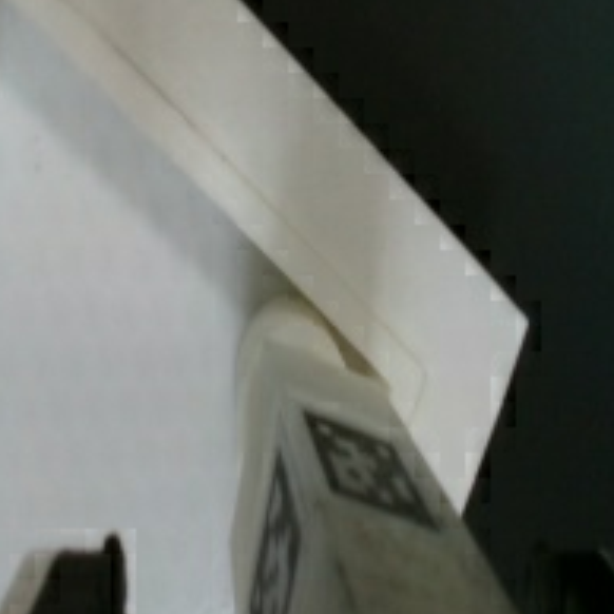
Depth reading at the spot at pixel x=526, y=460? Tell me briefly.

It's 16.8 cm away.

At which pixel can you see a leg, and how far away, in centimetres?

x=346, y=495, 7.7 cm

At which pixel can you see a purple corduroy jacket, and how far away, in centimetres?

I'd need a view that shows the purple corduroy jacket, and this one doesn't.

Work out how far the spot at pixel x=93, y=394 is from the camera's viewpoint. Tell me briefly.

14.7 cm or so.

